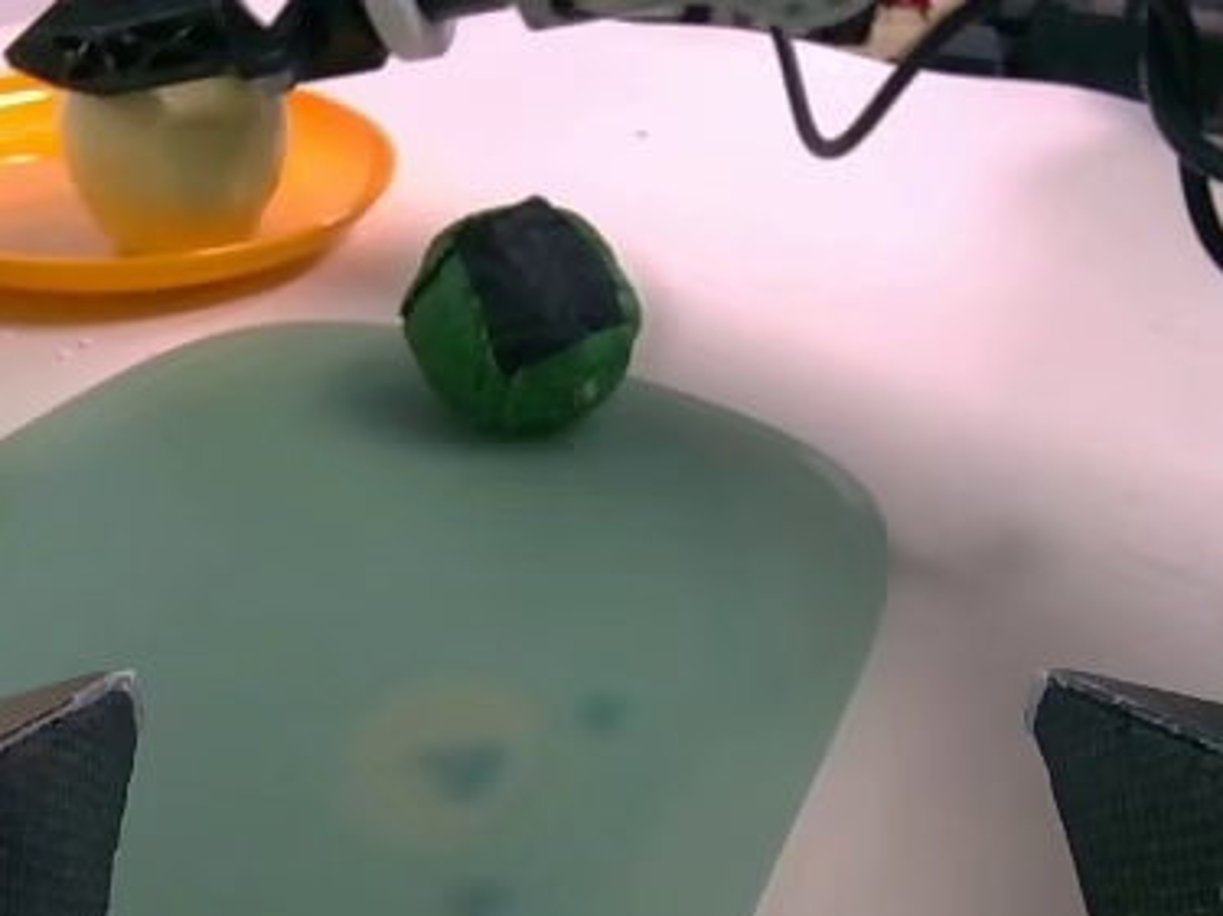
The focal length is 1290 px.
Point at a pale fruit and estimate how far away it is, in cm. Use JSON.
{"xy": [177, 167], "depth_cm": 38.6}
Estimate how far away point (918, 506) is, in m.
0.33
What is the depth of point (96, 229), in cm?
44.0
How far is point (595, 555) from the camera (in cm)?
30.0
